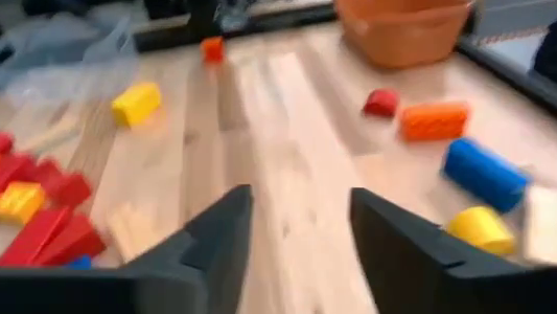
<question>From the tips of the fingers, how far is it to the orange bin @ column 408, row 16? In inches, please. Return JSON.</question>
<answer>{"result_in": 16}</answer>
